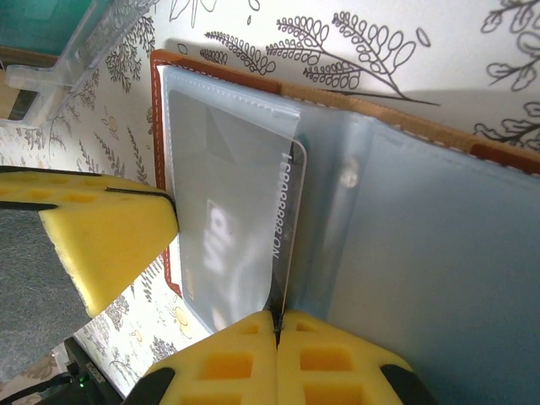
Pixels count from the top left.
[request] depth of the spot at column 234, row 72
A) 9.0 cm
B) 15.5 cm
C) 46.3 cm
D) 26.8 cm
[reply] A
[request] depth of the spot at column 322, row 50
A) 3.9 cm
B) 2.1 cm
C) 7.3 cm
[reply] C
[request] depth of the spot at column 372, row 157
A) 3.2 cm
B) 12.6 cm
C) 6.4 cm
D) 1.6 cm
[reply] C
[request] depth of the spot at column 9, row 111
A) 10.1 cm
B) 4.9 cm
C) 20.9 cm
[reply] C
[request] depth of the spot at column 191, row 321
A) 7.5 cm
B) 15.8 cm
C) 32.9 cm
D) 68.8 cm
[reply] B
